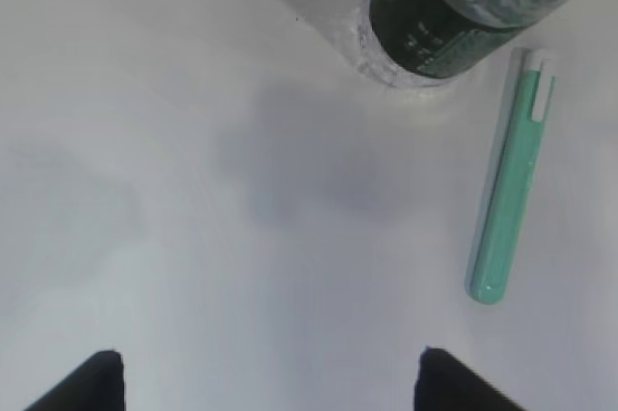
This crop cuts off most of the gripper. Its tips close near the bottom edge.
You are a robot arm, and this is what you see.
Prompt: Could you estimate how far the green pen is from the fingertips of the gripper in inches? Answer in a sentence.
Response: Measured at the fingertips, my distance to the green pen is 8.0 in.

